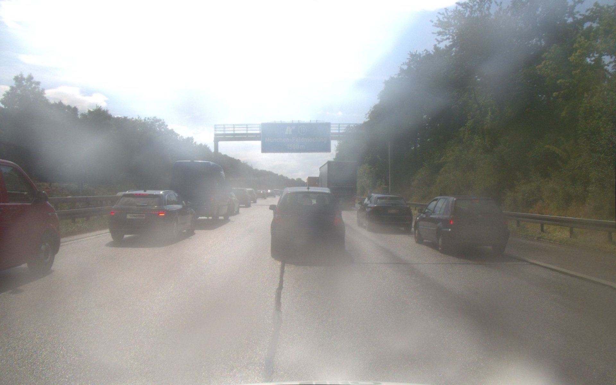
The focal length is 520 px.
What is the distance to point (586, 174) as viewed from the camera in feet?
75.4

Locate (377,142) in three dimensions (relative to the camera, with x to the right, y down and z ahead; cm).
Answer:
(857, -597, 6947)

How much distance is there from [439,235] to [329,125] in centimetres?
4760

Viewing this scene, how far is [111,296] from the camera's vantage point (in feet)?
24.2

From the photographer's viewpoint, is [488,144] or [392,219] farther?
[488,144]

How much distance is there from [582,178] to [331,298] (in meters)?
20.1

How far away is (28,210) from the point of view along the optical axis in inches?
338

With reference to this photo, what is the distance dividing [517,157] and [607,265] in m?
21.9

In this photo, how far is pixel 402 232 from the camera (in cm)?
1972

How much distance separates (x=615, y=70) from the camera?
2096cm

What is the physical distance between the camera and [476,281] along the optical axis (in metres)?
8.86

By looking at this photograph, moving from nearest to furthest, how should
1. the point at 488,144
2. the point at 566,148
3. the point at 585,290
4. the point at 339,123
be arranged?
1. the point at 585,290
2. the point at 566,148
3. the point at 488,144
4. the point at 339,123

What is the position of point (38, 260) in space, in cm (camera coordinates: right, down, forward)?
(-470, 117, 887)

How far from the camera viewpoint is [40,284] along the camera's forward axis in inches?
326

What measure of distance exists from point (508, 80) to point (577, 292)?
29836 mm

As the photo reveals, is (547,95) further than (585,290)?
Yes

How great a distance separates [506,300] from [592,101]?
22.8 meters

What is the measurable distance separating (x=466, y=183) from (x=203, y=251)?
98.5 feet

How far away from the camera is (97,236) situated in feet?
53.7

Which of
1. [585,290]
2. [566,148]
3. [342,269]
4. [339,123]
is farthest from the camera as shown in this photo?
[339,123]

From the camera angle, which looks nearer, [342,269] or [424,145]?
[342,269]

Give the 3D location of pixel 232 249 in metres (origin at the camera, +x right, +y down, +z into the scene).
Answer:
(-2.09, 1.47, 13.38)

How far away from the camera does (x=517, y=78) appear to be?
31.2 m
